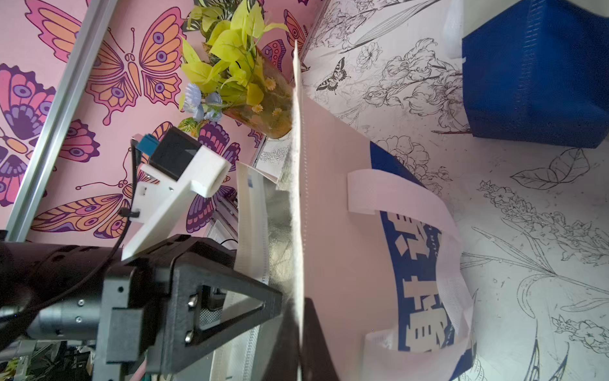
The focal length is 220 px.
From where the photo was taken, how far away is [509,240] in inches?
10.94

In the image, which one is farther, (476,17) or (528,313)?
(528,313)

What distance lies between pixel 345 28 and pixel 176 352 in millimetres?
635

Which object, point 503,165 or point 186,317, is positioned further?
point 503,165

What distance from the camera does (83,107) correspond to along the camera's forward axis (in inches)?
16.44

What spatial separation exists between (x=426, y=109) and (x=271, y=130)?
1.122ft

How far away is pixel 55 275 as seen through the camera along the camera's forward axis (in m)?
0.135

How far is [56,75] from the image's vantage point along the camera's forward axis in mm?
382

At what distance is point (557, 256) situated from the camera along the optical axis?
253mm

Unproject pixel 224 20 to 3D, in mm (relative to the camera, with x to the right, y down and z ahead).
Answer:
(-143, -281, 380)

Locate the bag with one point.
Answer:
[336, 216]

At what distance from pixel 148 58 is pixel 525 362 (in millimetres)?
754

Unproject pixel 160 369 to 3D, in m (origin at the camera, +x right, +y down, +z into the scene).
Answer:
(-0.082, 0.094, 0.122)

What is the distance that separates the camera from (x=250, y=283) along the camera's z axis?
15.3cm

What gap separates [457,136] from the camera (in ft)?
1.107

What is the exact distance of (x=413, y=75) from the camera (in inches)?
15.85

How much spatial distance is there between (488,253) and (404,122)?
0.224 metres

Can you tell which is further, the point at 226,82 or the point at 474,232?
the point at 226,82
